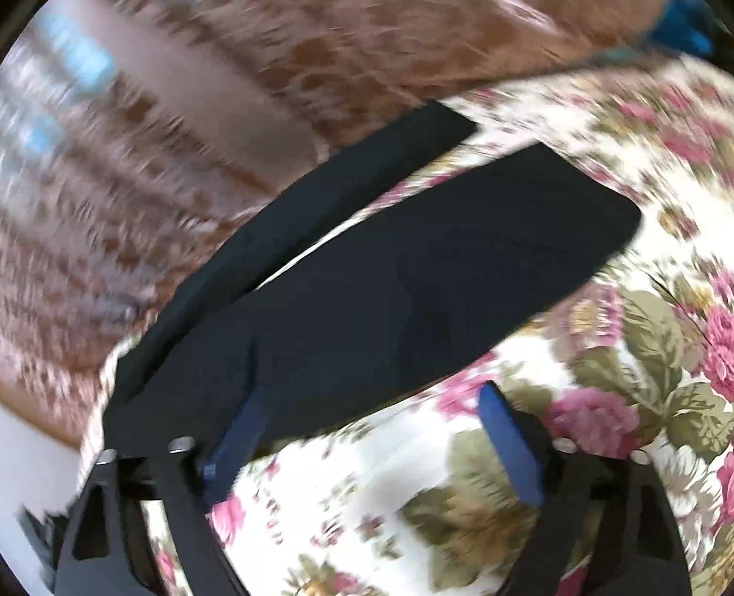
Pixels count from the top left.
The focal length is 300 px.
Which of the surface at (237, 335) and the surface at (439, 524) is the camera farther from?
[1] the surface at (237, 335)
[2] the surface at (439, 524)
1
Which of the surface at (549, 428) and the surface at (587, 162) is the camera farther from?
[1] the surface at (587, 162)
[2] the surface at (549, 428)
1
Which of the surface at (466, 71) and the surface at (141, 355) is the camera farther from?
[1] the surface at (466, 71)
[2] the surface at (141, 355)
2
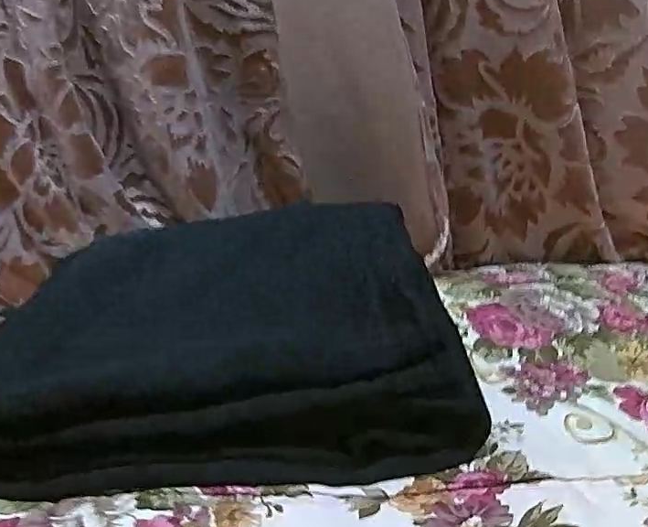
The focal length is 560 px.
Which of the surface at (418, 122) and the surface at (472, 422) is the camera farther from?
[1] the surface at (418, 122)
[2] the surface at (472, 422)
1
Which of the surface at (122, 226) and the surface at (531, 291) is the camera farther from?
[1] the surface at (122, 226)
[2] the surface at (531, 291)
1
Which of the surface at (126, 524) and the surface at (164, 322) is the camera farther from?
[1] the surface at (164, 322)
[2] the surface at (126, 524)
1
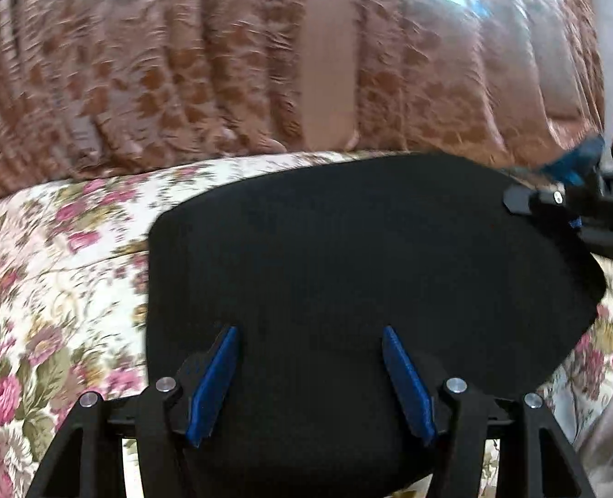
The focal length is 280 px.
Which of the surface at (91, 363) and the surface at (80, 272) is the camera farther from?
[1] the surface at (91, 363)
[2] the surface at (80, 272)
2
Which of the surface at (359, 142) and the surface at (153, 118) is the camera farther from?
[1] the surface at (359, 142)
[2] the surface at (153, 118)
1
Which of the surface at (235, 93) and the surface at (210, 390) is the camera farther from?
[1] the surface at (235, 93)
[2] the surface at (210, 390)
1
